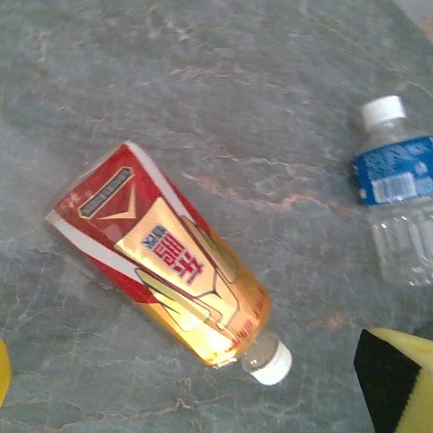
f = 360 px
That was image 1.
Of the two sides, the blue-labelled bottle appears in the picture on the right.
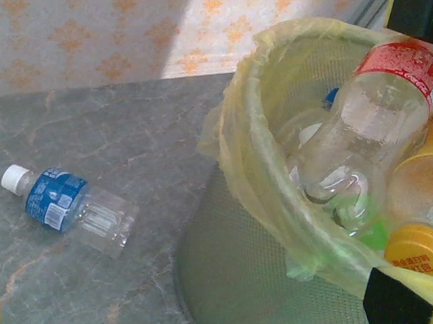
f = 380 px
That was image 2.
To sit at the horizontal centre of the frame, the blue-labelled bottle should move right.
